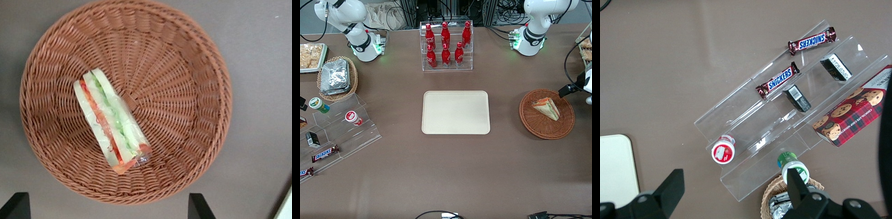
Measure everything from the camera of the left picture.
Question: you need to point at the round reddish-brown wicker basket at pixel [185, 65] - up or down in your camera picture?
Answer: up

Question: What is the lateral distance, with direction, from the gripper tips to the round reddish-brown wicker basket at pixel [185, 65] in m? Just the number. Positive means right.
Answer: +0.09

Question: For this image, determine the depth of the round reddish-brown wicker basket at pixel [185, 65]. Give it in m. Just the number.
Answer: 0.40

